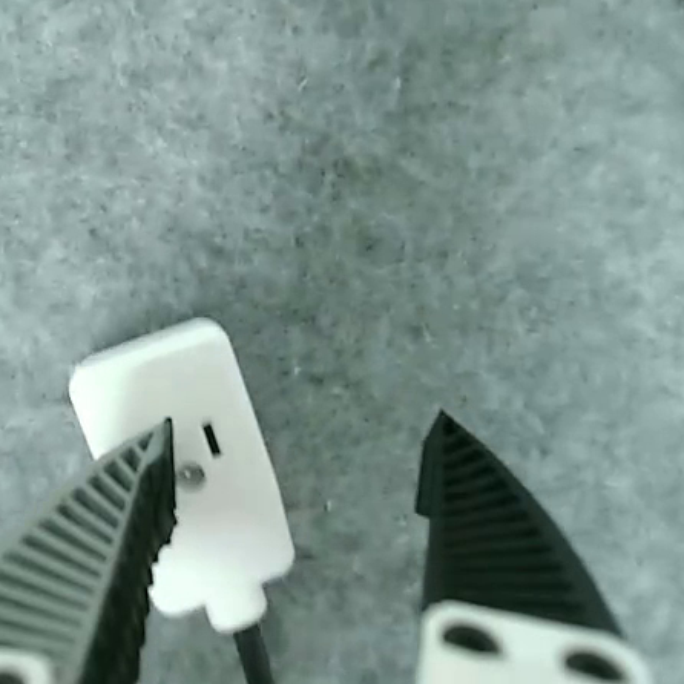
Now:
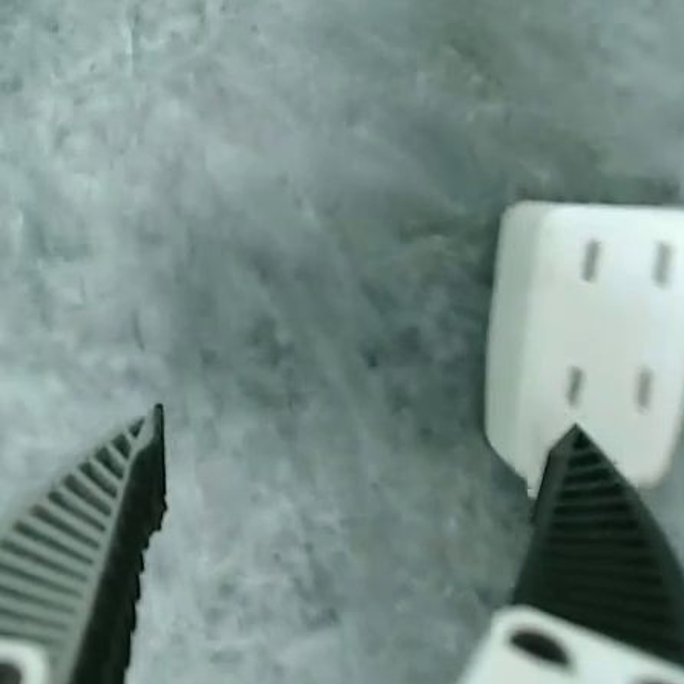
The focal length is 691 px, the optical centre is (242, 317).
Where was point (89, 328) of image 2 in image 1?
out of view
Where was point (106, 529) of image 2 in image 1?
on the gripper
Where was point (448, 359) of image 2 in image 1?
hidden
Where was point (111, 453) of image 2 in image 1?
on the gripper
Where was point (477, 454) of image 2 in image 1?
hidden
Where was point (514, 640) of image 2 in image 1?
on the gripper
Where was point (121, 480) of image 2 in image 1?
on the gripper
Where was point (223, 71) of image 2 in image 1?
out of view
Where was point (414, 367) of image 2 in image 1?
hidden
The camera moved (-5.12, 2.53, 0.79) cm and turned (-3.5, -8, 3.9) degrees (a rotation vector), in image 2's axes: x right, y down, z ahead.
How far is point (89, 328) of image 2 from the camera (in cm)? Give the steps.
Match in image 1: out of view, so can't triangulate
Depth by eye ≈ 13.4 cm
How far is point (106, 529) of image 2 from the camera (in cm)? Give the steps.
Match in image 1: it moves with the camera, so can't triangulate
Depth by eye ≈ 9.3 cm
